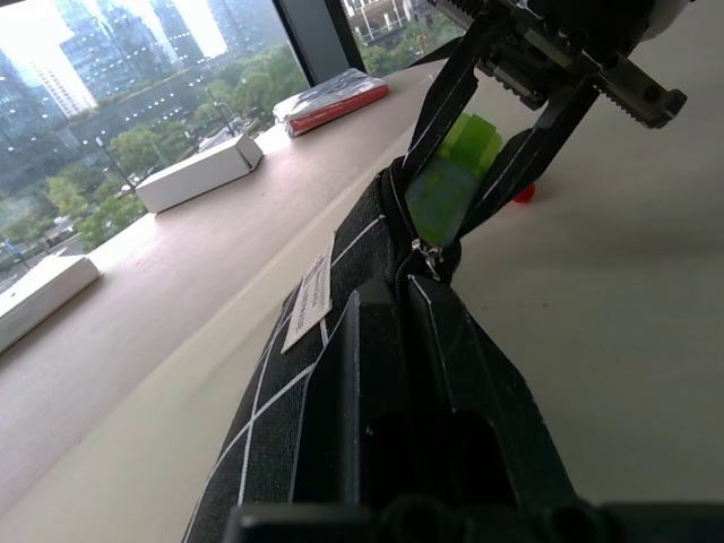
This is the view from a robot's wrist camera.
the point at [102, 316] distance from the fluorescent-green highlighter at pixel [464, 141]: 0.33 m
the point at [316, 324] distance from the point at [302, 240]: 0.20 m
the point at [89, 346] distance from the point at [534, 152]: 0.33 m
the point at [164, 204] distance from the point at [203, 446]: 0.44 m
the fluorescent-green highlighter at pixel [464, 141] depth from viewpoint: 0.16 m
